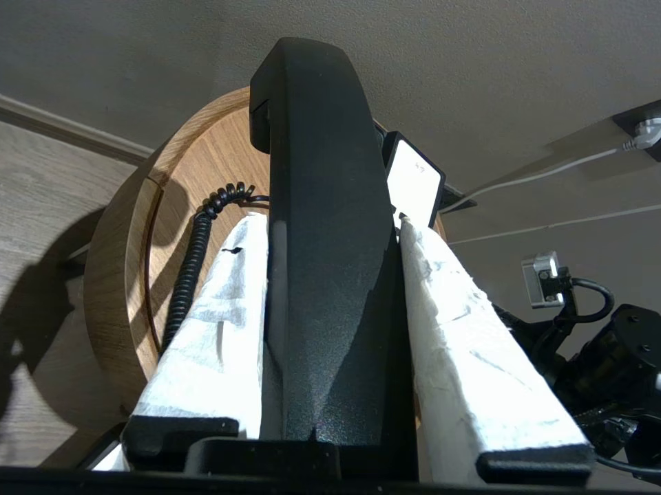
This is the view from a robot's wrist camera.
Question: depth of pixel (105, 145)
Answer: 82.0 centimetres

Question: How much distance separates the camera from pixel (244, 172)?
Answer: 41.9 centimetres

Question: Let me know the depth of pixel (565, 72).
Answer: 57.1 centimetres

Question: In this picture, how far from the camera is pixel (54, 209)?
Answer: 79.1 centimetres

Question: What's the camera depth reading for pixel (367, 178)?
Answer: 12.9 centimetres

Question: how far away is pixel (211, 93) from the camera in this shot
Answer: 64.3 centimetres

